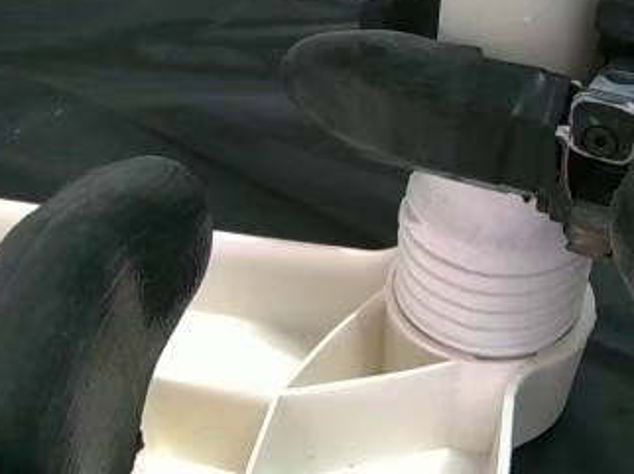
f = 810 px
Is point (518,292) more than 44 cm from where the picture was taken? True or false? false
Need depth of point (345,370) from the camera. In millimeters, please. It's 199 mm away.
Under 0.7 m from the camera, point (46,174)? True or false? true
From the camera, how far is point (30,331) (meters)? Looks like 0.064 m.
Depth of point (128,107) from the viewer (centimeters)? 34.3 cm or so.
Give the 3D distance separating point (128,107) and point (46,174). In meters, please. Around 0.056 m.
